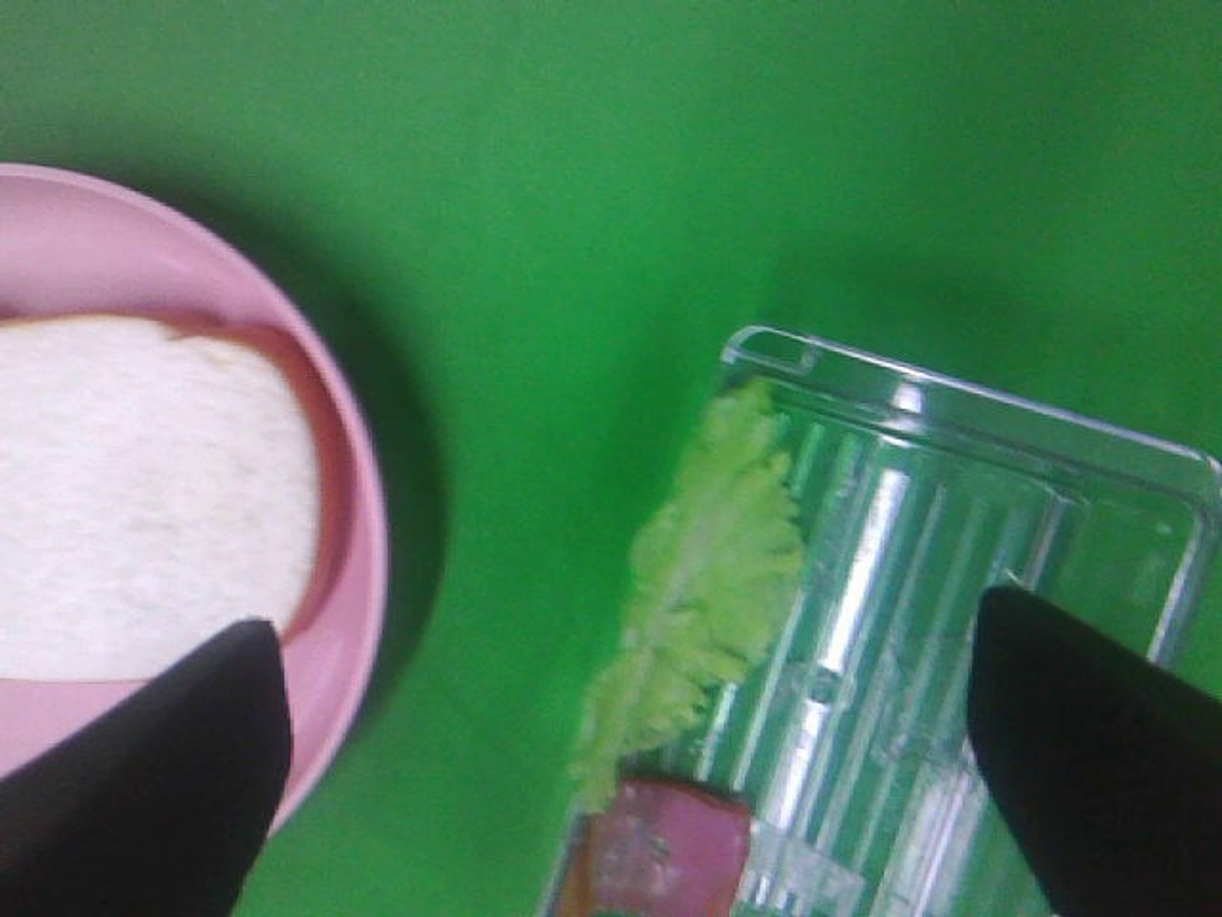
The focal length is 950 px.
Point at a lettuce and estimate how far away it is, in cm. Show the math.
Pixel: (715, 562)
Opposite edges: (653, 748), (770, 397)
Size in the image = √((770 - 653)² + (748 - 397)²) = 370 px
Real size ≈ 10.7 cm
Distance = focal length · real size / size in the image = 950 · 10.7 / 370 = 27.5 cm
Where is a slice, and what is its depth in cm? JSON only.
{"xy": [172, 453], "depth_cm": 25.4}
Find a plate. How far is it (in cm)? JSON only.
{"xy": [86, 243], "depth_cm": 26.6}
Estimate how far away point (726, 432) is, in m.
0.260
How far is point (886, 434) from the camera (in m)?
0.287
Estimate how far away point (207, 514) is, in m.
0.255
